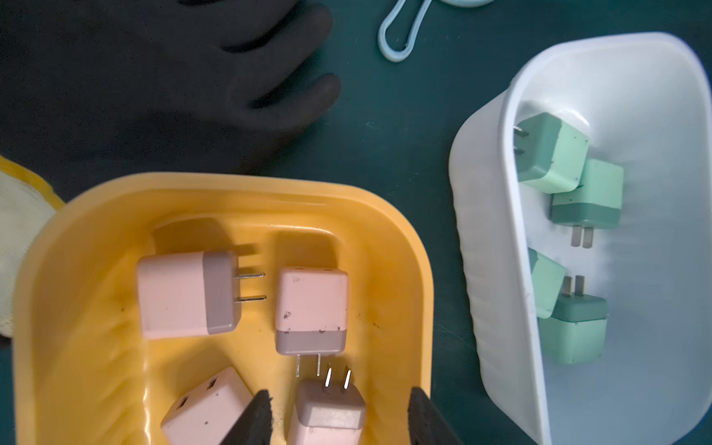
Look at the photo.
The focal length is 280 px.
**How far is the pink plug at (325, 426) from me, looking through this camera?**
16 centimeters.

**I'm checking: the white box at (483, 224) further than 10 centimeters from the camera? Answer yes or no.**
Yes.

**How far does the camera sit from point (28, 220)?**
13 centimeters.

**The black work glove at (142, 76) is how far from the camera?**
13 centimeters.

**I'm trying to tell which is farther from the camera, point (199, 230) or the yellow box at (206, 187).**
Point (199, 230).

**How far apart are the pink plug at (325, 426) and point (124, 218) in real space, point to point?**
15 centimeters.

